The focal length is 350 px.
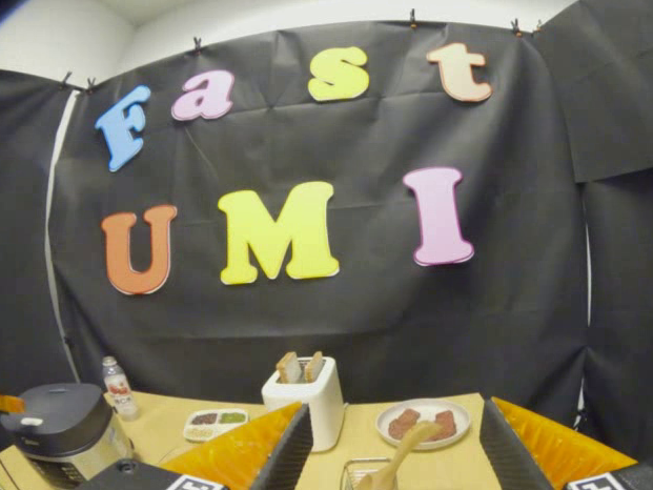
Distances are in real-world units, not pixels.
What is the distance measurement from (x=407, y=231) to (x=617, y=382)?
80.5 centimetres

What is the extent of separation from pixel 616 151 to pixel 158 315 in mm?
1470

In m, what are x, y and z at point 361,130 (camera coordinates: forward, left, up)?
(0.976, -0.093, 0.399)

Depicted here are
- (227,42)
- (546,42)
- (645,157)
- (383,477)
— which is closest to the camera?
(383,477)

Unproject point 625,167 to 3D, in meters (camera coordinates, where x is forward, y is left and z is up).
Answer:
(0.607, -0.766, 0.267)

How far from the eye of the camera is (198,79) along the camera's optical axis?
107.4 centimetres

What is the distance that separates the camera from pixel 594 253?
74.9 cm

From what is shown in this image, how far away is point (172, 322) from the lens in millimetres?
965

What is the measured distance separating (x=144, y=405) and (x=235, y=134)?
3.220 feet

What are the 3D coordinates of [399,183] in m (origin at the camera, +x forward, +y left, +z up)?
(0.938, -0.203, 0.204)

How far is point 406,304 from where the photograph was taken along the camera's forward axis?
0.881 meters

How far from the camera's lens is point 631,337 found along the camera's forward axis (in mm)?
578

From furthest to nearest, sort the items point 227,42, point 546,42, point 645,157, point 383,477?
1. point 227,42
2. point 546,42
3. point 645,157
4. point 383,477

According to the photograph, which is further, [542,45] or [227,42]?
[227,42]

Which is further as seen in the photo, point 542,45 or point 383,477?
point 542,45

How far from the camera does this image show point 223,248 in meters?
0.994

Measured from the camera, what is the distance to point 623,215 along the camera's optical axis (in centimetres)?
63.4

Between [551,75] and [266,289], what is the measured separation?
4.136ft

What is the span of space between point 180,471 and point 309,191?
0.945 m

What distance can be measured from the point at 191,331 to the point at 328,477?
0.669 m

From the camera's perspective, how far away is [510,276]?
0.839m

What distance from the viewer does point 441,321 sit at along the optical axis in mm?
863

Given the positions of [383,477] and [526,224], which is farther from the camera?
[526,224]
